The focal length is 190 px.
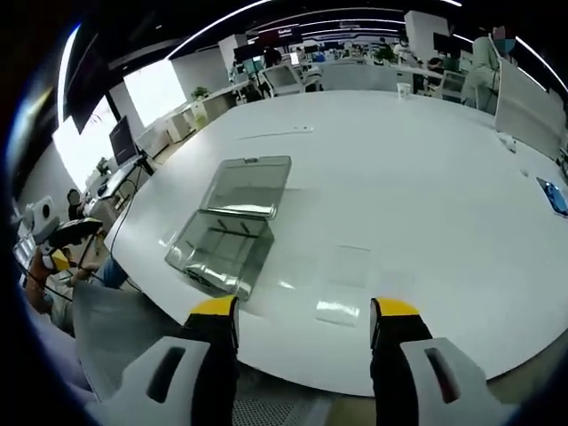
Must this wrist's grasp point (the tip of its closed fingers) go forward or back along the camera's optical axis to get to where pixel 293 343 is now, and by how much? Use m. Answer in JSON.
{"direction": "forward", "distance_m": 0.059}

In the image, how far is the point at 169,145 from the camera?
4.07 metres

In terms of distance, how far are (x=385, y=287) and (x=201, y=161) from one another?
67.2 centimetres

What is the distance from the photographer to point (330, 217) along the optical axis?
11.89 inches

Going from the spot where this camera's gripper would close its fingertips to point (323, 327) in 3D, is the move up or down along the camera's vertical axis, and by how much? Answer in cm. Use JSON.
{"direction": "down", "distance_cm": 7.6}

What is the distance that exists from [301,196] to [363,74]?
40.11 inches

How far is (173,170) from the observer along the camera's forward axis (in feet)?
2.06

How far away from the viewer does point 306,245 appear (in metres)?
0.28

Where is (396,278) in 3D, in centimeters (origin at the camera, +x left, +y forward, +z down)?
(-12.8, 21.1, 8.1)

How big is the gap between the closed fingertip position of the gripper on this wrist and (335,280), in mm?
114

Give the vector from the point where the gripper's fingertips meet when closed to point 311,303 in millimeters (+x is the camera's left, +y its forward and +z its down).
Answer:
(-5, 89, 55)

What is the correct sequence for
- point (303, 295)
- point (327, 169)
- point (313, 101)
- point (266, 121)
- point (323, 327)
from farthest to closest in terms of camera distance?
point (313, 101), point (266, 121), point (327, 169), point (303, 295), point (323, 327)

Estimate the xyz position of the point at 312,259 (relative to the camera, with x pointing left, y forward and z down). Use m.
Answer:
(-0.021, 0.259, 0.061)

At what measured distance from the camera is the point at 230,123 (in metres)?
0.84

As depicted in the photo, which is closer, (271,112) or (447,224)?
(447,224)

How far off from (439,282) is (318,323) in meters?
0.17

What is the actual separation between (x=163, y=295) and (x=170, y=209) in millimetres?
263

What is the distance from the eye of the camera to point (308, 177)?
0.38m

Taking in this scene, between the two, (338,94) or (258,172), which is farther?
(338,94)

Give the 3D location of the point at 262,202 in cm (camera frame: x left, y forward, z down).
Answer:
(5.8, 29.8, -2.2)

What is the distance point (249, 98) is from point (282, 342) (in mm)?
4669

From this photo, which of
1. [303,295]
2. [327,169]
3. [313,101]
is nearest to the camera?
[303,295]

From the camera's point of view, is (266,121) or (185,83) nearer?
(266,121)

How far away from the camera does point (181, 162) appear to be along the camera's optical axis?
65.8 centimetres

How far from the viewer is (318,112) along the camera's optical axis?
66.1 cm

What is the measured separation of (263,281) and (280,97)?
1.17 meters

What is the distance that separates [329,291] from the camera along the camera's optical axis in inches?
8.76
